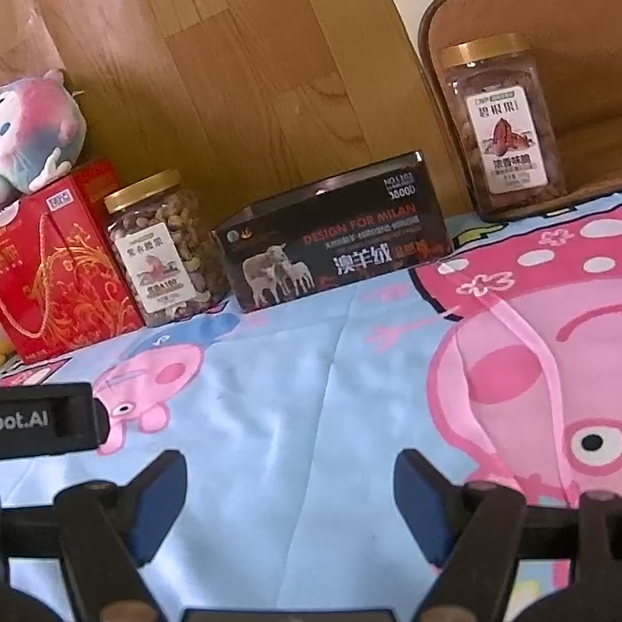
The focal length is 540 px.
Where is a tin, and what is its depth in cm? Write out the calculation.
Pixel: (338, 252)
Opposite edges: (227, 265), (437, 201)
Size in the image = √((437 − 227)² + (265 − 201)²) = 220 px
Physical size ≈ 19.1 cm
Distance = focal length × physical size ÷ size in the image = 540 × 19.1 ÷ 220 = 46.9 cm
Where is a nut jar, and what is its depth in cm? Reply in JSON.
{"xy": [164, 256], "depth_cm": 53.5}
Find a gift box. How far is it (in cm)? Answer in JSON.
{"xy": [52, 274], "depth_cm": 57.5}
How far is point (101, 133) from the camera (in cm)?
62.8
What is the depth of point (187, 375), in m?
0.410
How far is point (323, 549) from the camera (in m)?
0.208
